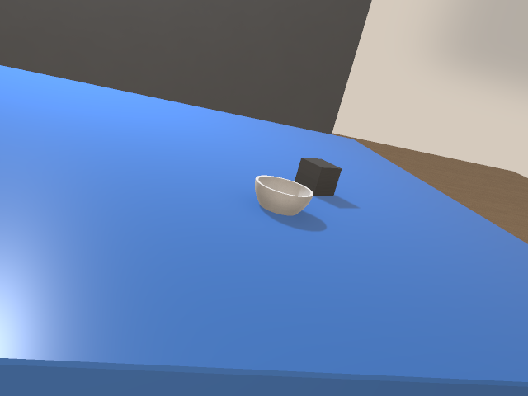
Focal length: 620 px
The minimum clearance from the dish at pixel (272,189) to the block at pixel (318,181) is 6 cm.
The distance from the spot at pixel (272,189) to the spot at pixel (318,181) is 12 cm.
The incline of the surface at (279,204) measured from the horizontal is 66 degrees.
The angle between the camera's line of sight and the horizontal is 16 degrees.
